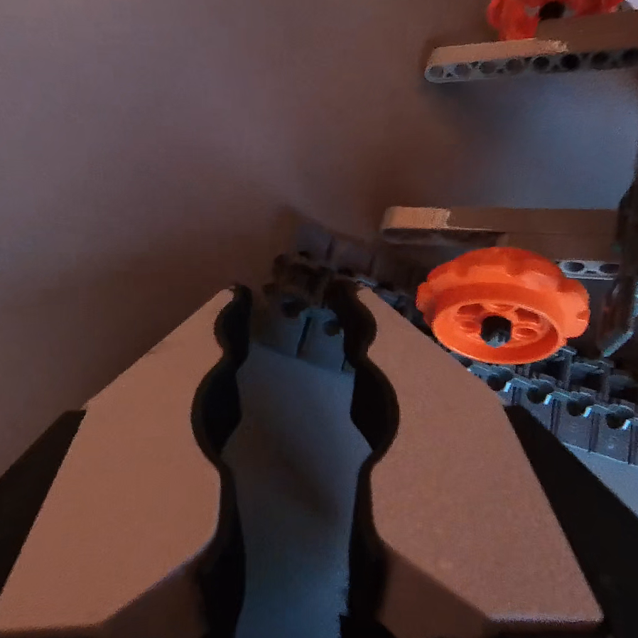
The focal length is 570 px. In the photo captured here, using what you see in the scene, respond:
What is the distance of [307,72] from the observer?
0.19m

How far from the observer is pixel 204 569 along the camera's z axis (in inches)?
2.69

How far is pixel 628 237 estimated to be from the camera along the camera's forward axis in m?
0.11

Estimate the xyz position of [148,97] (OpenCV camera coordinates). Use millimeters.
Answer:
(-51, -65, 172)

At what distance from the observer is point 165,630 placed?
6.6 cm

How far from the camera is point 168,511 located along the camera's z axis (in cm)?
7.5

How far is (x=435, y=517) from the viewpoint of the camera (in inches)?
2.95

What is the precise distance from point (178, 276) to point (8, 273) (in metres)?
0.04

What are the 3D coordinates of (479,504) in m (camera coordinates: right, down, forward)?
(0.022, 0.026, 0.077)

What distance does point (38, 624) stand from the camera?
0.06 meters

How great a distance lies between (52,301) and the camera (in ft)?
0.48

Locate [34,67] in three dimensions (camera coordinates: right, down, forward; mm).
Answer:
(-83, -72, 167)

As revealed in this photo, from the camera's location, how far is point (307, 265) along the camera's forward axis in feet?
0.49
